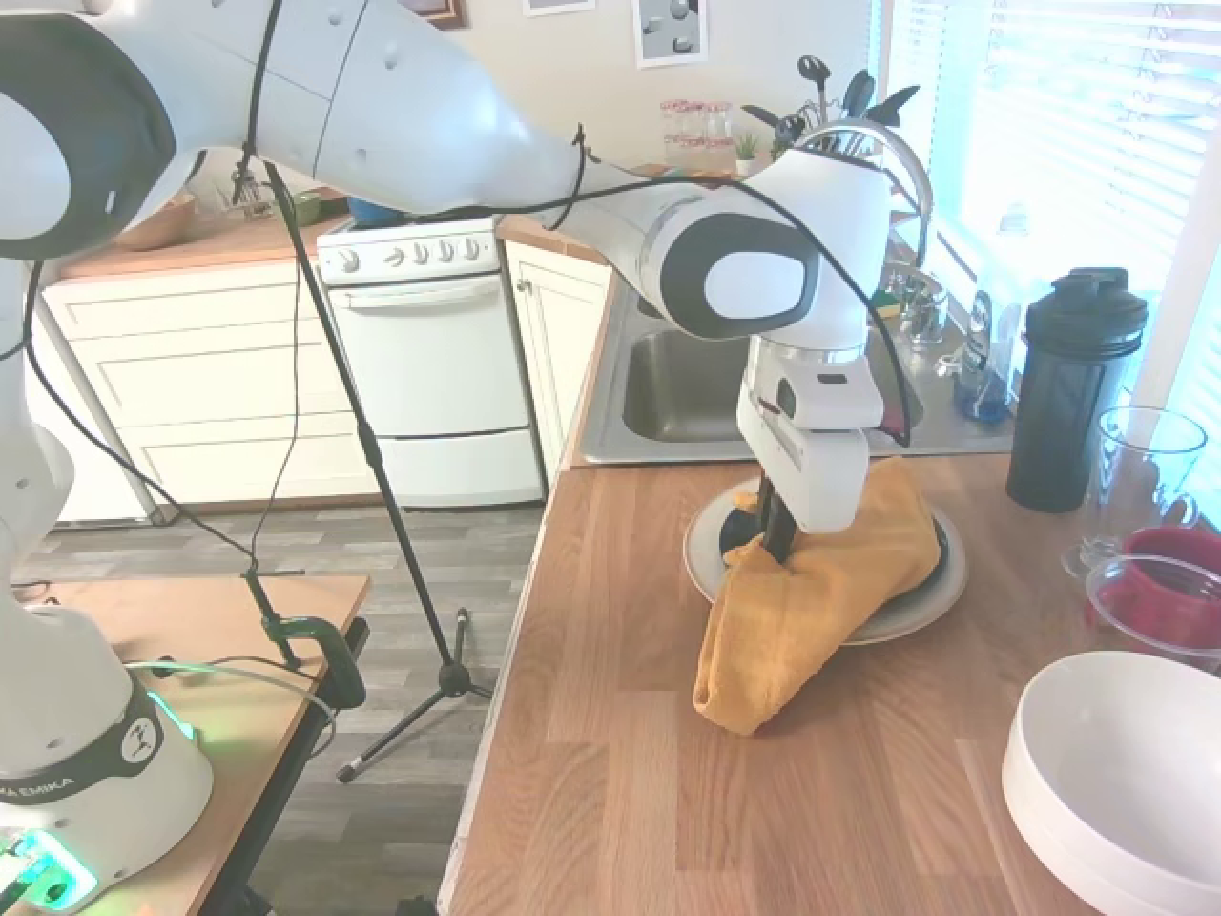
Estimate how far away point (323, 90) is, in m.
0.377
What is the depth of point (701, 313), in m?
0.490
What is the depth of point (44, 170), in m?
0.329
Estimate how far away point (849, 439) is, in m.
0.521
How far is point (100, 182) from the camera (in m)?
0.345
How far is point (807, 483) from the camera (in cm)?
52.4
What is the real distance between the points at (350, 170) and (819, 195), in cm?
29.4
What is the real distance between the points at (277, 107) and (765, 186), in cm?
29.7
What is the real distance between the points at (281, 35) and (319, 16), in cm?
2.2
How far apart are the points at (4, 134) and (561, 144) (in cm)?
32.5
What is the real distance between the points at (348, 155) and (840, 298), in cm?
33.0
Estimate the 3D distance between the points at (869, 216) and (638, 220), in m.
0.164
